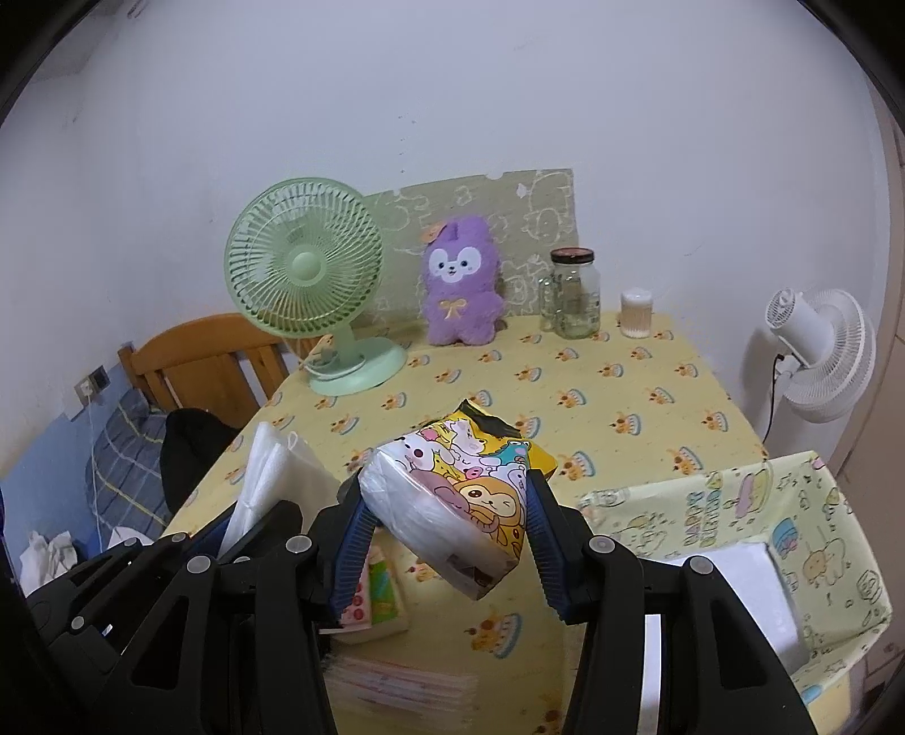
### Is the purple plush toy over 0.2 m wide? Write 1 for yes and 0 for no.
0

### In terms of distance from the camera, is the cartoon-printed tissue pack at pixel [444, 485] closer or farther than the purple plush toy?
closer

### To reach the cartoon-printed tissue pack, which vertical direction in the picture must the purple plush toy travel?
down

